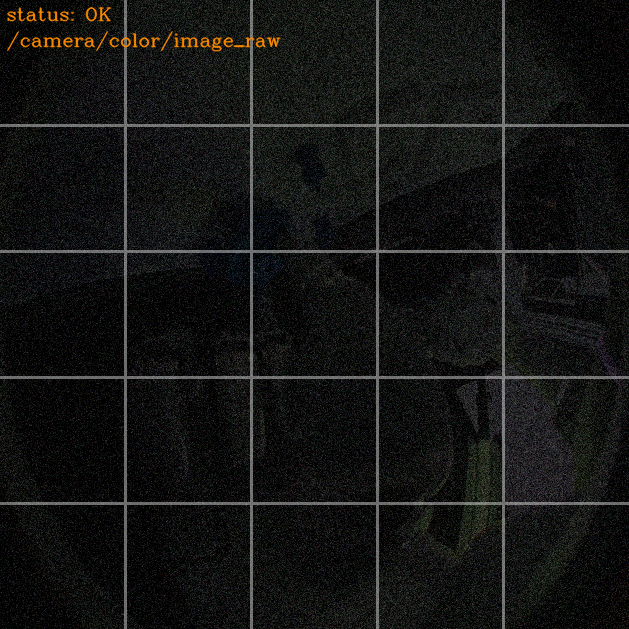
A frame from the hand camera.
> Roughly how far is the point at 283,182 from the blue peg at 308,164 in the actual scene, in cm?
Roughly 2.7 cm.
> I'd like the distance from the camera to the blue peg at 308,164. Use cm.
8.3 cm.
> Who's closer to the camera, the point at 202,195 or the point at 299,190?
The point at 202,195 is closer to the camera.
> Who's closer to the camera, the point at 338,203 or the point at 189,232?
The point at 189,232 is closer to the camera.
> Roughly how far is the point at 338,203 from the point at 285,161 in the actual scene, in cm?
Roughly 6.9 cm in a straight line.
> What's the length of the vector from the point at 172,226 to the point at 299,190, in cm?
Close to 9.1 cm.
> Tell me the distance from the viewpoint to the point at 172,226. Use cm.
Depth: 8.5 cm.
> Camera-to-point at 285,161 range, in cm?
Roughly 8.6 cm.
